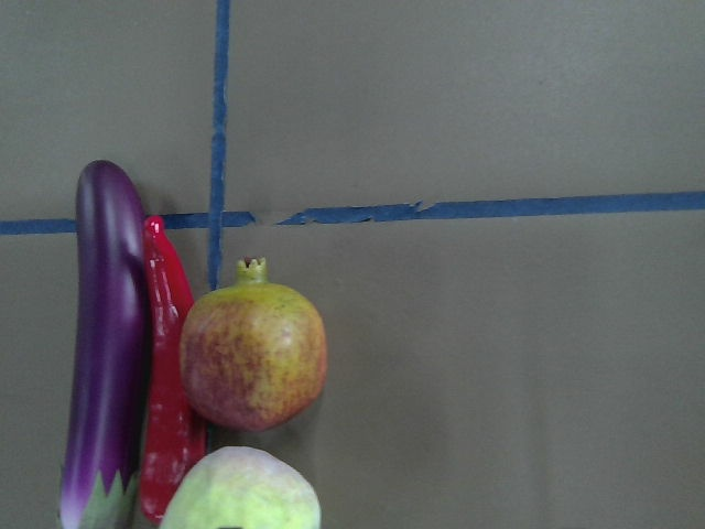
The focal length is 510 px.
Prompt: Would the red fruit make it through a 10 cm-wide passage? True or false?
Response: true

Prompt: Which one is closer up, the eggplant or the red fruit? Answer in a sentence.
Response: Comparing how far the eggplant and the red fruit are from the camera, the nearer is the red fruit.

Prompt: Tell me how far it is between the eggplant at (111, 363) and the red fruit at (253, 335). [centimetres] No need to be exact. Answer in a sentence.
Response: distance from the eggplant at (111, 363) to the red fruit at (253, 335) is roughly 11 cm

